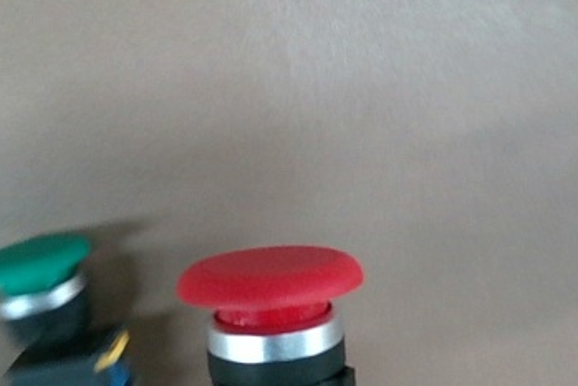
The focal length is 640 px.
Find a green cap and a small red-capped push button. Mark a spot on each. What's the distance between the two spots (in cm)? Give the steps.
Green cap: pixel (37, 264), depth ≈ 20.8 cm
Small red-capped push button: pixel (269, 289), depth ≈ 12.8 cm
Gap across the image ≈ 8.4 cm
Depth gap = 20.8 − 12.8 = 8.0 cm
Straight-line distance = √(gap across the image² + depth gap²) = √(8.4² + 8.0²) = 11.6 cm
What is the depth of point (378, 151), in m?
0.23
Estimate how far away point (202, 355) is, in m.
0.25
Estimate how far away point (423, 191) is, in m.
0.24
